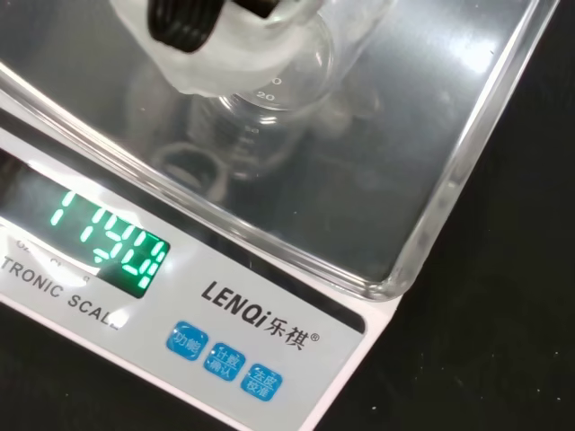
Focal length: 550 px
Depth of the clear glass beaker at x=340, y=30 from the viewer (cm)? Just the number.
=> 20.9
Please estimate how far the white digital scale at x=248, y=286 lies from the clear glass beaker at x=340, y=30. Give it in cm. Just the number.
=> 10.2
